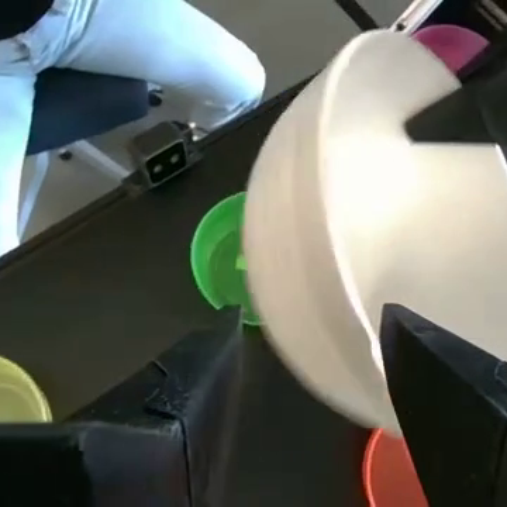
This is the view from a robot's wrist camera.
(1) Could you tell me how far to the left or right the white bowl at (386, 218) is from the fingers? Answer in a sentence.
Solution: The left-right offset of the white bowl at (386, 218) with respect to the end effector is 1.6in right.
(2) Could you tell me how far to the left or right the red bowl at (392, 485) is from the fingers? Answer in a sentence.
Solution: The left-right offset of the red bowl at (392, 485) with respect to the end effector is 3.2in right.
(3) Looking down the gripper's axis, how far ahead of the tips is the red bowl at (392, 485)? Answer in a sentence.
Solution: The forward offset of the red bowl at (392, 485) from the gripper's fingertips along the gripper's pointing direction is 7.6in.
